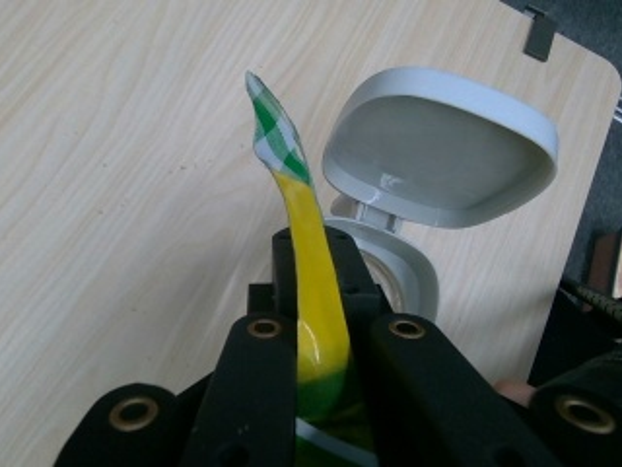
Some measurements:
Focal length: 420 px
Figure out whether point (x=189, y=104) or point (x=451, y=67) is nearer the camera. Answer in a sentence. Of point (x=451, y=67) and point (x=189, y=104), the shallower in depth is point (x=189, y=104).
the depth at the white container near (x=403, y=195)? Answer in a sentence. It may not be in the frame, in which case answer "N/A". From where the picture was taken, the white container near (x=403, y=195) is about 19.1 cm away.
